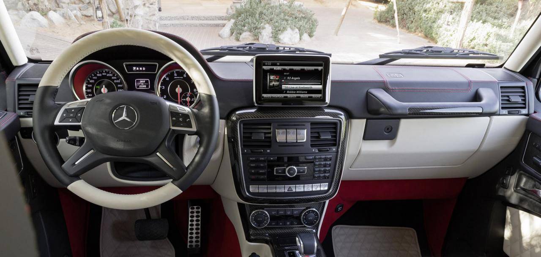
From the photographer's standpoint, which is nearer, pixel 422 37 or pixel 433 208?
pixel 422 37

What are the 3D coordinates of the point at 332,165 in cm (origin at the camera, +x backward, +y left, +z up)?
(-179, -31, -18)

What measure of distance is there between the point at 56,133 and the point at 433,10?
207 centimetres

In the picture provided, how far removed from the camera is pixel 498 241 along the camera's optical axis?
221 centimetres

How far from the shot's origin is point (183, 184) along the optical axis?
125 centimetres

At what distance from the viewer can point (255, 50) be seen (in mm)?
1914

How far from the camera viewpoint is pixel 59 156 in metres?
1.23

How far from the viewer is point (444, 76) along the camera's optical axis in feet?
6.40

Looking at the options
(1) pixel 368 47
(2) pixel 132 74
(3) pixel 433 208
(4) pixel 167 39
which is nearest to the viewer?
(4) pixel 167 39

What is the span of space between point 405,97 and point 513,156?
2.65 feet

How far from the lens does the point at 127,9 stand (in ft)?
6.14

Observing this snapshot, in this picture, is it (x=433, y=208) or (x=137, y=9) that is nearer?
(x=137, y=9)

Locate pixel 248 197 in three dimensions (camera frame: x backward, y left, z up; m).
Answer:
(-1.79, 0.11, -0.34)

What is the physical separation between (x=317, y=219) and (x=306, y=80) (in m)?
0.80

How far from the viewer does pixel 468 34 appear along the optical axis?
2.11 meters

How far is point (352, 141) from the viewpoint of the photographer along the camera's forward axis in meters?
1.87

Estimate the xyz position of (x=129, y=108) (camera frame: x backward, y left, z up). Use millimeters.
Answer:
(-1191, 466, 66)

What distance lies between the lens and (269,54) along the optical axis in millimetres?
1563

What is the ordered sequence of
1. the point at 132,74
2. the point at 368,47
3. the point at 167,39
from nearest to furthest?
1. the point at 167,39
2. the point at 132,74
3. the point at 368,47

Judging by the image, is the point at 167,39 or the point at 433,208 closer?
the point at 167,39

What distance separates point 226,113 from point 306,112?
371 mm

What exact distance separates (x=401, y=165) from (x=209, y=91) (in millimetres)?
1285

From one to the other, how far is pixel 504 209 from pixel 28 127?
8.61 ft
